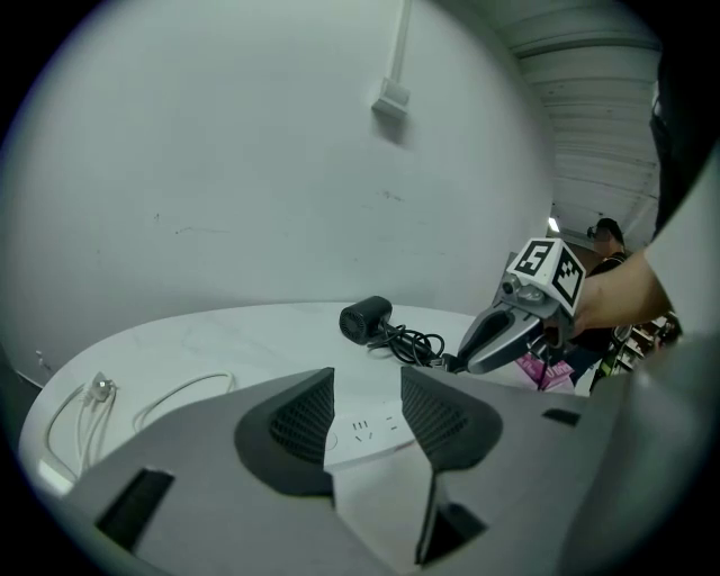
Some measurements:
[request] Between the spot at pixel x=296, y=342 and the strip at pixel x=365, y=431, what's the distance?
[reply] Straight-line distance, the spot at pixel x=296, y=342 to the strip at pixel x=365, y=431: 204 millimeters.
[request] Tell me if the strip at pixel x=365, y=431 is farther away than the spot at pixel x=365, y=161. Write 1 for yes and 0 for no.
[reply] 0
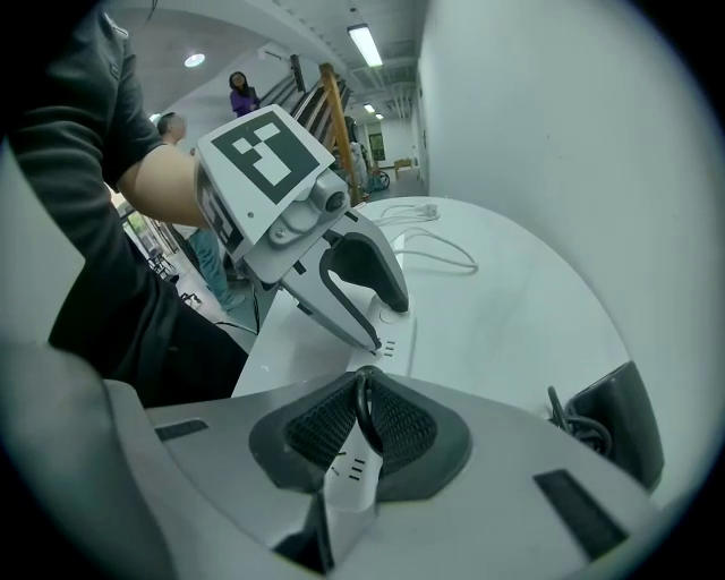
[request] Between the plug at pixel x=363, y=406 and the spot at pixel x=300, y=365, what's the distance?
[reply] Straight-line distance, the plug at pixel x=363, y=406 to the spot at pixel x=300, y=365: 120 millimeters.
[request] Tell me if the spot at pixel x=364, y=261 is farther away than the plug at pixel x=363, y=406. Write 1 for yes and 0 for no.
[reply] 1
